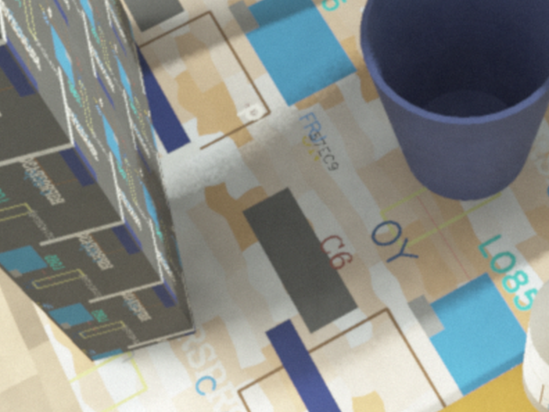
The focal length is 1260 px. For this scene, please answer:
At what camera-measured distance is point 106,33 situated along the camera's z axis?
587 mm

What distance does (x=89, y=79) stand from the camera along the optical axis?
50.3cm

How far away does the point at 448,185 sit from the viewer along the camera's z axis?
0.61 m

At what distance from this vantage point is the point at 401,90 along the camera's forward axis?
24.31 inches
